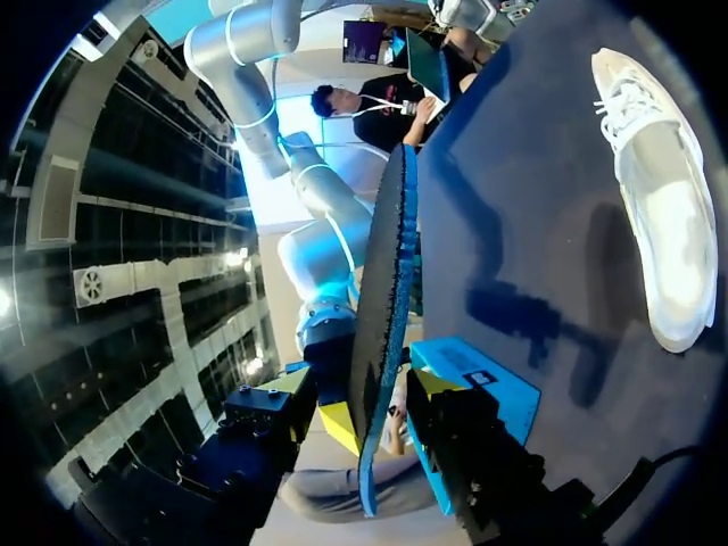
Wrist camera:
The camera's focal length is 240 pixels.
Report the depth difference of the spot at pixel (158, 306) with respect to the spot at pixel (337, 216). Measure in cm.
279 cm, approximately.
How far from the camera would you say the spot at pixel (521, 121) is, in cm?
The spot at pixel (521, 121) sits about 28 cm away.
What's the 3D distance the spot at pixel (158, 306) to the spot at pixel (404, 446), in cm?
Best guess: 443 cm.
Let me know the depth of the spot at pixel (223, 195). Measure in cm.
The spot at pixel (223, 195) sits about 493 cm away.
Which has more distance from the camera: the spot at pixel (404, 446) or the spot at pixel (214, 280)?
The spot at pixel (214, 280) is further.
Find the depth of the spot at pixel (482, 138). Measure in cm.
I'd say 41 cm.
